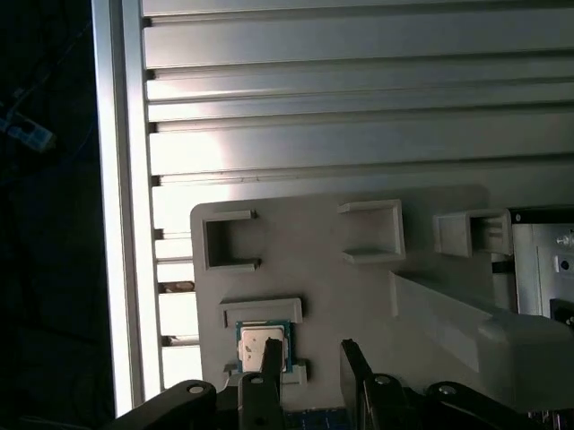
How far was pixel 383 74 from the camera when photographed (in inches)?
10.48

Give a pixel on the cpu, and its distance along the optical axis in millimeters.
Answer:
[253,339], 243 millimeters

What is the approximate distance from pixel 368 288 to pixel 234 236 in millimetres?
104

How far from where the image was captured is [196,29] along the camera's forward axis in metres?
0.264

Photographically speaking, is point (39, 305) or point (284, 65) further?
point (39, 305)

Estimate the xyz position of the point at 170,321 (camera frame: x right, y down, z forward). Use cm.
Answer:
(-8.7, 7.6, 26.4)

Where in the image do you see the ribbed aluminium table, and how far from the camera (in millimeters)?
[358,98], 266 millimeters

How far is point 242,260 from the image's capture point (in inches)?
9.94

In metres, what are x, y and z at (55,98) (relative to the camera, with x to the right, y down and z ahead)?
(-0.720, -0.379, 1.089)

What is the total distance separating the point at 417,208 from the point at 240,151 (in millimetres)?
137

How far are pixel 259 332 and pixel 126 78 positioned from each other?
211 mm

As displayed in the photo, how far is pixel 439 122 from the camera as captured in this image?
0.266 m

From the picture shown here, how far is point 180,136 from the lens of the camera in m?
0.263

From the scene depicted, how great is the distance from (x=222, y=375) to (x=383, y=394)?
0.184m

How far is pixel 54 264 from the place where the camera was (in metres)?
1.084

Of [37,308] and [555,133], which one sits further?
[37,308]

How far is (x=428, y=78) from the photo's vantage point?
0.875 ft

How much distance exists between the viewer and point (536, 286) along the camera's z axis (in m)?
0.252
